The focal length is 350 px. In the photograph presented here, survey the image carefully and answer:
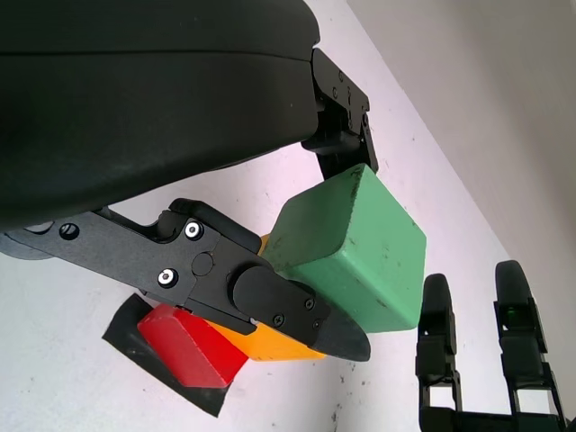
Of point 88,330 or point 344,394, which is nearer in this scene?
point 88,330

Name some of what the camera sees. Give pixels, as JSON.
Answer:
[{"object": "green block", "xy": [351, 247]}]

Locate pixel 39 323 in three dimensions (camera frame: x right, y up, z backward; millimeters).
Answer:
(-121, -54, -171)

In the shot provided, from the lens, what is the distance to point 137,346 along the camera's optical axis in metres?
0.200

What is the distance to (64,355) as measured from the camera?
176mm

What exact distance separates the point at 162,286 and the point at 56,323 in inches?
5.38

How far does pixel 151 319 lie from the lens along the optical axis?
0.185 m

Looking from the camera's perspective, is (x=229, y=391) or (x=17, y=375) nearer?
(x=17, y=375)

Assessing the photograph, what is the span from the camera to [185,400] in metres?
0.215

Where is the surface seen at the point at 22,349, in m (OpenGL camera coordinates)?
(-0.125, -0.064, -0.165)

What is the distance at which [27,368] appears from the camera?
16.4cm

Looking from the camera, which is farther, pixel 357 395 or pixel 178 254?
pixel 357 395

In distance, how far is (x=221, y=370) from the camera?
17.5 cm

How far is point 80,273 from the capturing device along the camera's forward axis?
188 mm

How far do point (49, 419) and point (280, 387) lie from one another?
0.152 m

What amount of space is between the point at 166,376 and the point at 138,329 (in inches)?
1.34

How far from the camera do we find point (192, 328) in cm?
16.8

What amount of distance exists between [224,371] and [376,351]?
9.20 inches
